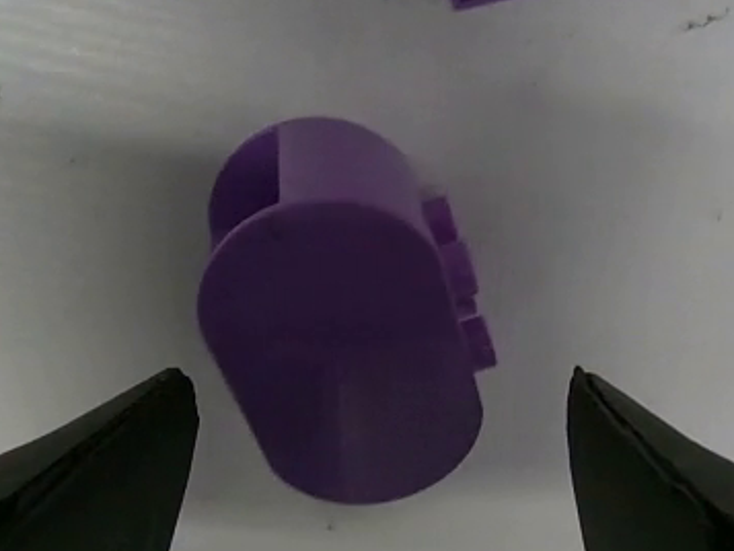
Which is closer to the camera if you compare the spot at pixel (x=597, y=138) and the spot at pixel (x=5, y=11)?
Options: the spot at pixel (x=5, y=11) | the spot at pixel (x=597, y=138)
the spot at pixel (x=5, y=11)
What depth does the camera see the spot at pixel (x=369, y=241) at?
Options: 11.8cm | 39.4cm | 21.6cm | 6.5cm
11.8cm
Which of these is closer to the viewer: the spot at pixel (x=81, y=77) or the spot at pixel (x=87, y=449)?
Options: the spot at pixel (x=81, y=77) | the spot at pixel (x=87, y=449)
the spot at pixel (x=87, y=449)
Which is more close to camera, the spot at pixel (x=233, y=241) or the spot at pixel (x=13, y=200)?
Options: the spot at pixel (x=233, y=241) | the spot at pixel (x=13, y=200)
the spot at pixel (x=233, y=241)
